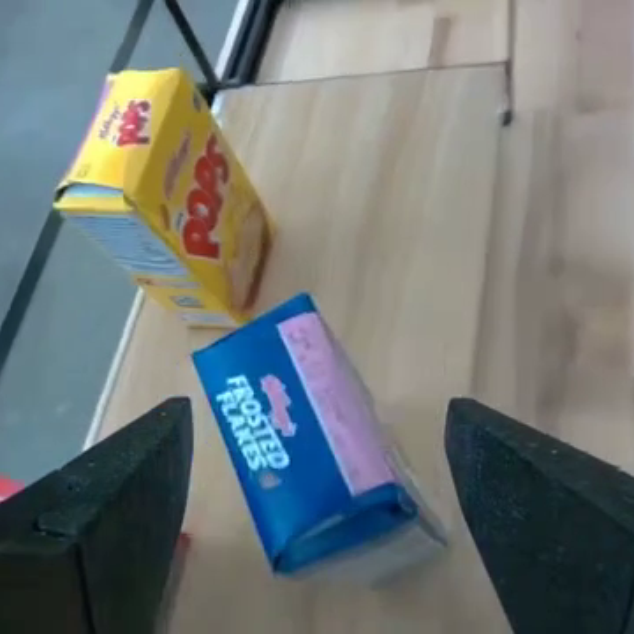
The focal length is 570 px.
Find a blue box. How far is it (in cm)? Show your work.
Location: (344, 520)
Opposite edges: (244, 491), (375, 419)
Size in the image = sqrt((375 - 244)**2 + (491 - 419)**2) = 149 px
True size ~ 4.0 cm
Depth = focal length * true size / size in the image = 570 * 4.0 / 149 = 15.3 cm
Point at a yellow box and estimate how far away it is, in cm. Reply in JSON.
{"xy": [155, 192], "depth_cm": 23.2}
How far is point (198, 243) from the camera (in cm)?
26.3
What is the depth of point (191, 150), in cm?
25.2
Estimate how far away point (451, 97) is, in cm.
33.7
